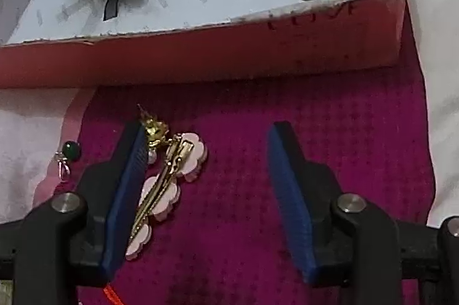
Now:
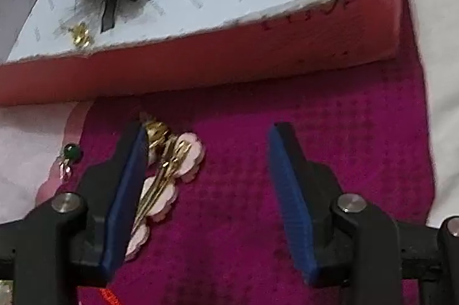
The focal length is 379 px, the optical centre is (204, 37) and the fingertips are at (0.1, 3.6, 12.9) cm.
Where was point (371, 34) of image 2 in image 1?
[373, 40]
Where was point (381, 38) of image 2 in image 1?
[383, 44]
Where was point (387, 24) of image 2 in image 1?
[390, 31]
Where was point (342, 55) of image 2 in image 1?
[345, 58]
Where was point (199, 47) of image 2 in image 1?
[204, 42]
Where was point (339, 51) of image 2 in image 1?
[342, 54]
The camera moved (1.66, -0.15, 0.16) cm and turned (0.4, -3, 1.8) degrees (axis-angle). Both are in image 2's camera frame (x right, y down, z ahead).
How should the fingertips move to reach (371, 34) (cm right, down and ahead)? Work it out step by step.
Match in image 1: (373, 40)
Lens distortion: too large to triangulate
Depth by eye ~ 15.5 cm
Right of the camera ~ 7.3 cm
Down from the camera ~ -0.1 cm
From the fingertips = (right, down, depth) - fingertips = (7.3, -0.1, 15.5) - (0.1, 3.6, 12.9) = (7.2, -3.7, 2.6) cm
If I closed now, would that point be between the fingertips? no
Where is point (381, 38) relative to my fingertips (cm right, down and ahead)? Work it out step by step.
Match in image 1: (383, 44)
Lens distortion: too large to triangulate
Depth by eye ~ 15.7 cm
Right of the camera ~ 8.0 cm
Down from the camera ~ 0.0 cm
From the fingertips = (right, down, depth) - fingertips = (8.0, 0.0, 15.7) - (0.1, 3.6, 12.9) = (7.9, -3.6, 2.8) cm
If I closed now, would that point be between the fingertips? no
